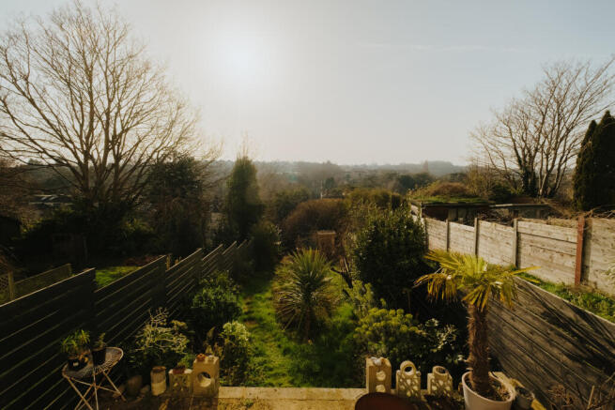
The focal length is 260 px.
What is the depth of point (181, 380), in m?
3.53
